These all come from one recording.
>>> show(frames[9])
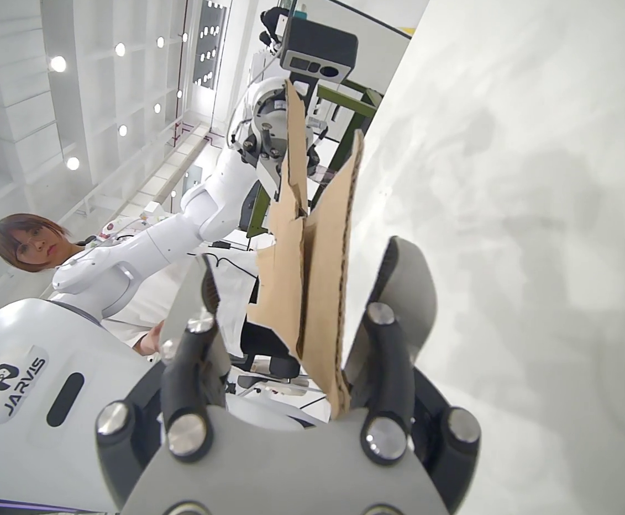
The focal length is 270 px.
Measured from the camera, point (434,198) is 32.7 centimetres away.
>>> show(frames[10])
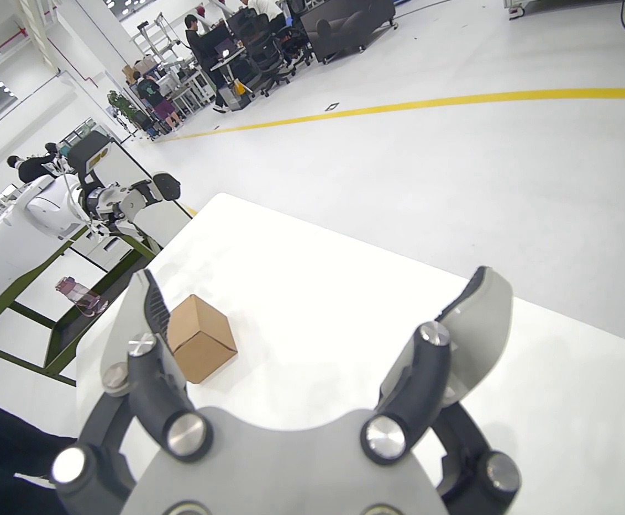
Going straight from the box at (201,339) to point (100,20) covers 614.3 centimetres.
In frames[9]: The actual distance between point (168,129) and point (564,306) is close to 724.5 centimetres.
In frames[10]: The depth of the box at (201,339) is 35.0 centimetres.
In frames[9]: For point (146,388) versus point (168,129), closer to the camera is point (146,388).
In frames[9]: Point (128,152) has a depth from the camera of 500.4 centimetres.
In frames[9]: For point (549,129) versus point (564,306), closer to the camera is point (564,306).
